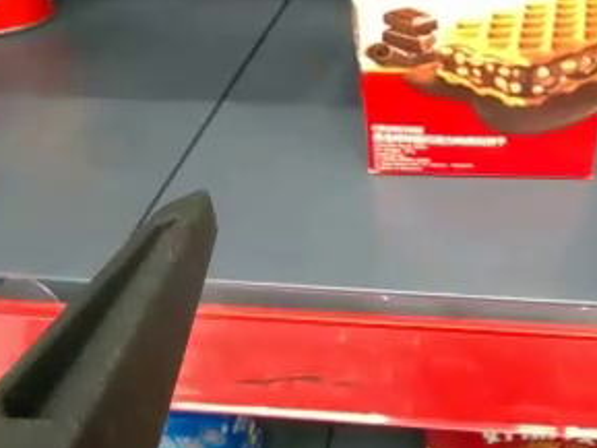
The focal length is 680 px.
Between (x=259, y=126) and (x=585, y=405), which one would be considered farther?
(x=259, y=126)

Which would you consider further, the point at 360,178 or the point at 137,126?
the point at 137,126

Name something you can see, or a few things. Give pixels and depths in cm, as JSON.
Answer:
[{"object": "waffle box", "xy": [492, 9], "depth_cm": 25.8}]

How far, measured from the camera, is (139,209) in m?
0.307

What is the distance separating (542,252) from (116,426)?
207mm

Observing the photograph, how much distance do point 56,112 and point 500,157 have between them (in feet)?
0.765

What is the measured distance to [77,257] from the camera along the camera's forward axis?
28.3 cm

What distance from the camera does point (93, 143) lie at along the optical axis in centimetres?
35.5

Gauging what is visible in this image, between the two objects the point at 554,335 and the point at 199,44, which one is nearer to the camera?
the point at 554,335

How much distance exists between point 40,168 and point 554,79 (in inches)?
9.33

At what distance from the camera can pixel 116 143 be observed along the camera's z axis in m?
0.353

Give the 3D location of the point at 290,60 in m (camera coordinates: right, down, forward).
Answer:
(-0.003, -0.097, 0.412)

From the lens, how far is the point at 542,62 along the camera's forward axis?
270 millimetres

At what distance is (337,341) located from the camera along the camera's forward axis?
24.6 centimetres

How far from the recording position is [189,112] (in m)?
0.373

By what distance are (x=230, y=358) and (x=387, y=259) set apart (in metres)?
0.070

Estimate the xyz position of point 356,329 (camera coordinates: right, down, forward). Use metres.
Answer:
(0.021, 0.038, 0.243)

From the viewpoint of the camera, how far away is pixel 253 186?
1.023 feet
